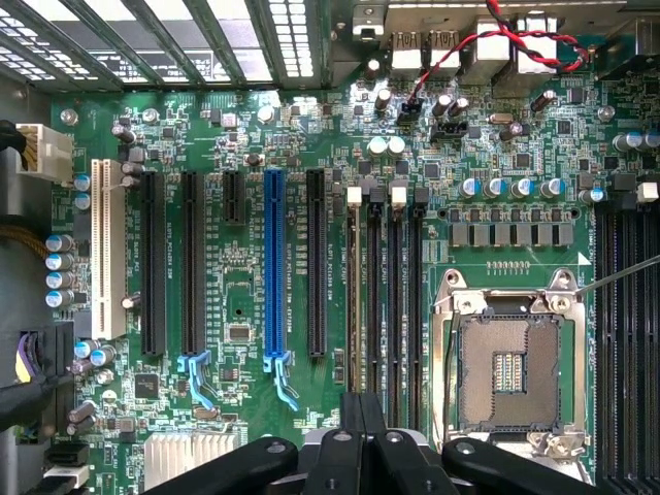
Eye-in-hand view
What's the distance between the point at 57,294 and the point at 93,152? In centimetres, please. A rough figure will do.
Just about 7cm.
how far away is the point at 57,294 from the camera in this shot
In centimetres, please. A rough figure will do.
20cm.
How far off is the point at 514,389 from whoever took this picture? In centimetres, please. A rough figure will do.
20cm or so.
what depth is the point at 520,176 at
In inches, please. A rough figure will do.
Around 8in.
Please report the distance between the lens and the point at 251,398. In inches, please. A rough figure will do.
8in from the camera.
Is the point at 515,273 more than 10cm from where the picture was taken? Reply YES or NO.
YES
